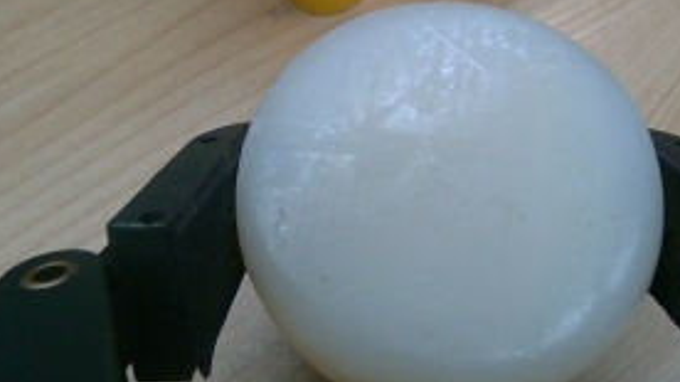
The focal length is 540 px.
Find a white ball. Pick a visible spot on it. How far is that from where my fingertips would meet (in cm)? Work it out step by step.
Where the fingertips would meet: at (430, 164), depth ≈ 11.4 cm
White ball: at (447, 195), depth ≈ 7.4 cm
Ahead = object depth − fingertip depth = 7.4 − 11.4 = -4.0 cm
Right of the fingertips ≈ -0.1 cm
Down from the fingertips ≈ 0.2 cm
Total distance = √(ahead² + right² + down²) = √((-4.0)² + (-0.1)² + 0.2²) = 4.0 cm
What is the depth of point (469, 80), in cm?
8.0
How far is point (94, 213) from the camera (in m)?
0.14
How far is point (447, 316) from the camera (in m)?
0.07
